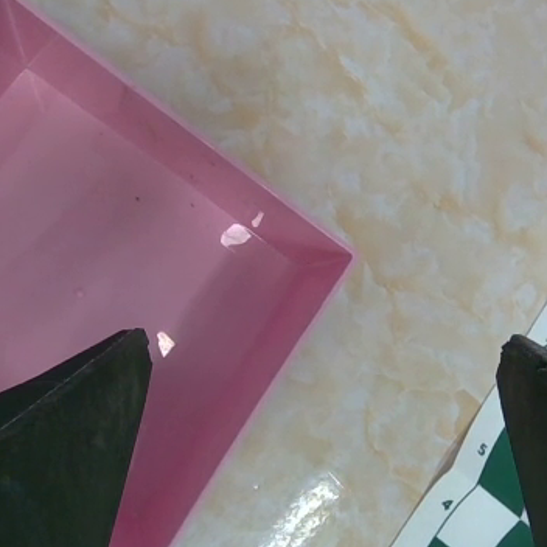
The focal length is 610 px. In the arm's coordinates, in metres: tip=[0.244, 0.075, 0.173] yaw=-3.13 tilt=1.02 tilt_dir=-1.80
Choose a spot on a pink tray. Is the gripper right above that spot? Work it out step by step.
Pink tray: at (19, 210)
Where the gripper would land: (206, 343)
Error right in the picture ≈ -0.085 m
Error up in the picture ≈ 0.060 m
Picture right, in the arm's axes = (cos(yaw), sin(yaw)) = (cos(-3.13), sin(-3.13)) = (-1.000, -0.012)
Picture up, in the arm's axes = (-sin(yaw), cos(yaw)) = (0.012, -1.000)
Move = error right * picture right + error up * picture up = -0.085 * (-1.000, -0.012) + 0.060 * (0.012, -1.000) = (0.086, -0.059) m
Target = tip + move = (0.244, 0.075) + (0.086, -0.059) = (0.330, 0.016) m
Length of the move = sqrt(0.086^2 + (-0.059)^2) = 0.104 m
Lined up (within 0.02 m)? 0.104 >= 0.02, so no
